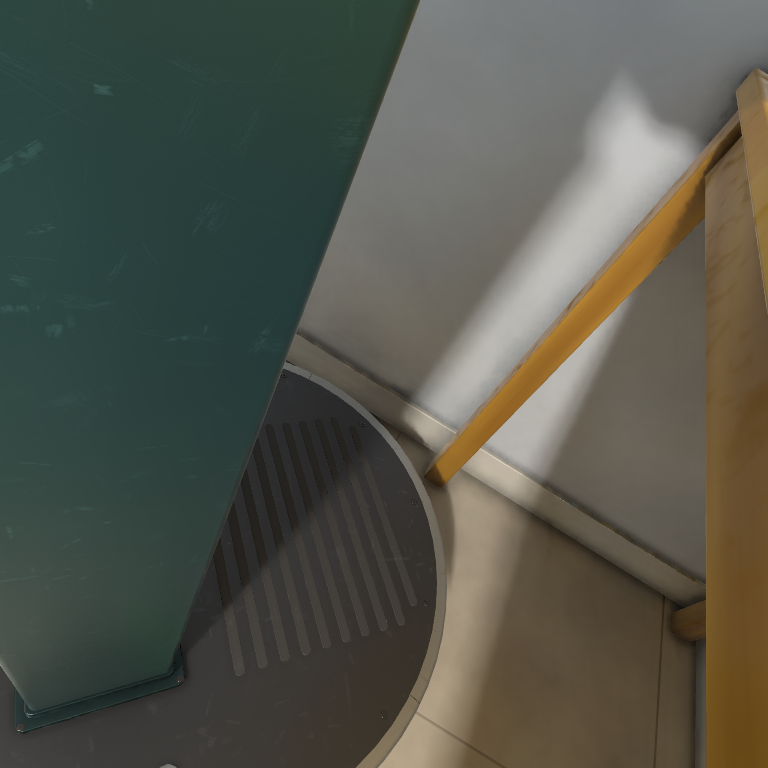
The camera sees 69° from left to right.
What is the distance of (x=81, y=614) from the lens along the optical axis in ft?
0.948

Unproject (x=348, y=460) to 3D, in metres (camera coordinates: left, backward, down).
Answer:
(0.045, -0.707, 0.097)

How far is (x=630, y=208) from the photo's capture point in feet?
2.218

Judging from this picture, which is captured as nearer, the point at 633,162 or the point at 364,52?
the point at 364,52

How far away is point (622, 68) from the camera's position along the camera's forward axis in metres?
0.592

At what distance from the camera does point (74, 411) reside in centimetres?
15.1

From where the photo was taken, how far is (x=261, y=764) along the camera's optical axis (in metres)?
0.491

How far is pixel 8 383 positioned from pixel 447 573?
894 mm

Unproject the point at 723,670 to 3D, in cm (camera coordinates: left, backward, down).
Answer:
(-12.3, -20.3, 10.4)

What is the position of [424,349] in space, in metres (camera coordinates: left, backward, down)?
(-0.068, -0.946, -0.058)

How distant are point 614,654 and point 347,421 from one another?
65.2 cm

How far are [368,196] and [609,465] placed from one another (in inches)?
23.21

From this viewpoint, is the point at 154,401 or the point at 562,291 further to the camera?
the point at 562,291

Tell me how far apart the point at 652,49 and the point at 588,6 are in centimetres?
7.9

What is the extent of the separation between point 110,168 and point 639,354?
2.646ft

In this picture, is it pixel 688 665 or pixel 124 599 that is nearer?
pixel 124 599

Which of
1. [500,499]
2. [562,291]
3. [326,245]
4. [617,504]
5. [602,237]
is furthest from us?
[500,499]

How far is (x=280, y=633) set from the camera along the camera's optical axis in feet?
1.832

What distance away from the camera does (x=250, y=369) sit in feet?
0.531

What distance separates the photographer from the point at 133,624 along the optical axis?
1.098ft

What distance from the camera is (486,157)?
70.6 cm

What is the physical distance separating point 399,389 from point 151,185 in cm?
93.1

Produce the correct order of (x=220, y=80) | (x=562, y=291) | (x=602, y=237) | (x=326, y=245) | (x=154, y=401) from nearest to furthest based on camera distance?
(x=220, y=80), (x=326, y=245), (x=154, y=401), (x=602, y=237), (x=562, y=291)
